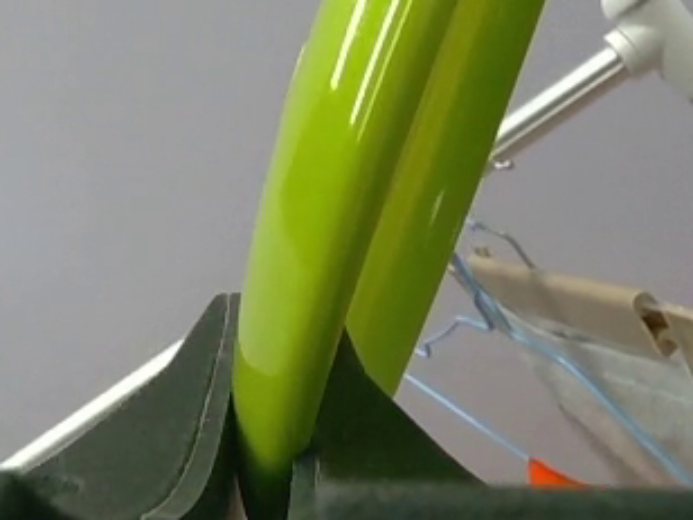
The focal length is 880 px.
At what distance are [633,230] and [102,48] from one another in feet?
1.365

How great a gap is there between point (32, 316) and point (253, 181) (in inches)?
9.49

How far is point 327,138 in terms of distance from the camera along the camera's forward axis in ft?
0.272

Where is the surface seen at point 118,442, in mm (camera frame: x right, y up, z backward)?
(-22, -18, -86)

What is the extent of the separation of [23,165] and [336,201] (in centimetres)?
68.0

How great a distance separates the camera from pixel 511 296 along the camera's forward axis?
468mm

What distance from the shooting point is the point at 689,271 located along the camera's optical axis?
2.085 ft

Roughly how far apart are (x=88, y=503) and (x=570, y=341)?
0.411 metres

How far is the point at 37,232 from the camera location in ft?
2.382

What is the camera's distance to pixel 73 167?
27.53 inches

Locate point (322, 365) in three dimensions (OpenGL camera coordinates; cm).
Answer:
(-0.2, -1.1, -8.9)

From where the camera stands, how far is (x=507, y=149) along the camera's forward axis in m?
0.409

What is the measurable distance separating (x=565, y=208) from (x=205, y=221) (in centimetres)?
27.4

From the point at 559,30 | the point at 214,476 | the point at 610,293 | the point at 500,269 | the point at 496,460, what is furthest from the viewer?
the point at 496,460

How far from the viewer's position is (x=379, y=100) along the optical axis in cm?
8.2

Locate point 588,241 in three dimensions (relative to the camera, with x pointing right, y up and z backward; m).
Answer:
(0.175, 0.014, -0.644)

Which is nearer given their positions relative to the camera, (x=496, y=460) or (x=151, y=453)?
(x=151, y=453)

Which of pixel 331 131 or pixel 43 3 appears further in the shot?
pixel 43 3

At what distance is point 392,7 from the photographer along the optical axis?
8.1cm

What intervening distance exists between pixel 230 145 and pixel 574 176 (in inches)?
10.05

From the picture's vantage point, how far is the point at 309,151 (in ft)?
0.275

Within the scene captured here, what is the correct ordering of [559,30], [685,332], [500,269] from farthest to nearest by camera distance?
[559,30] → [500,269] → [685,332]

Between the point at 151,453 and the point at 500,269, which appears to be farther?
the point at 500,269
